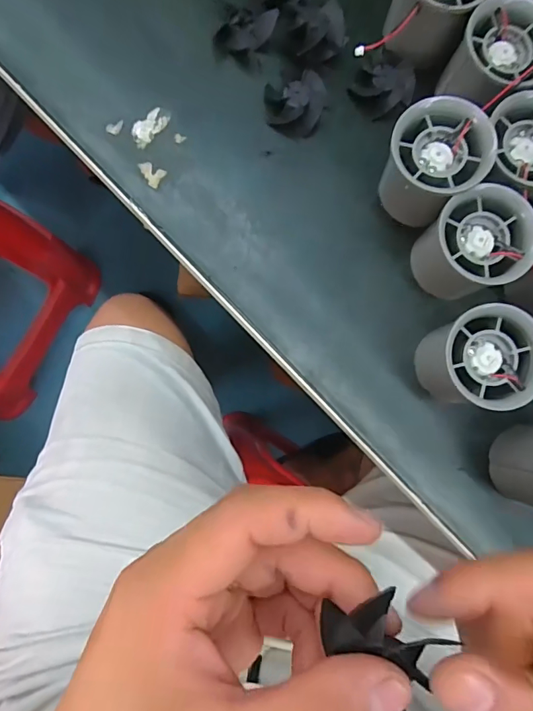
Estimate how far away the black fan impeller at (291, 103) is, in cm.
30.0
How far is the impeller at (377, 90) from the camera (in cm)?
30.4
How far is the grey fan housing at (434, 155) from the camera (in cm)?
27.4
